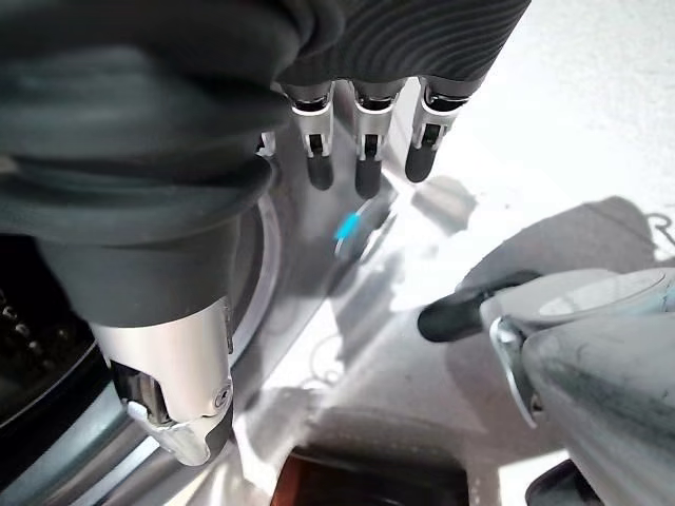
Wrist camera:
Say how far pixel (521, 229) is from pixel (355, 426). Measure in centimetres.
~43.3 centimetres.
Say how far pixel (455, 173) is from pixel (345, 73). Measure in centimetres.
~49.5 centimetres.
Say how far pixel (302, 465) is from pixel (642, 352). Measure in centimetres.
~56.6 centimetres.
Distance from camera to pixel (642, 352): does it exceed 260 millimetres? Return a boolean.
False
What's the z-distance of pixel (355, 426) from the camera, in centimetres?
~59.9 centimetres.
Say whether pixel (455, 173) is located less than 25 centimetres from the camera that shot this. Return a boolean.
False
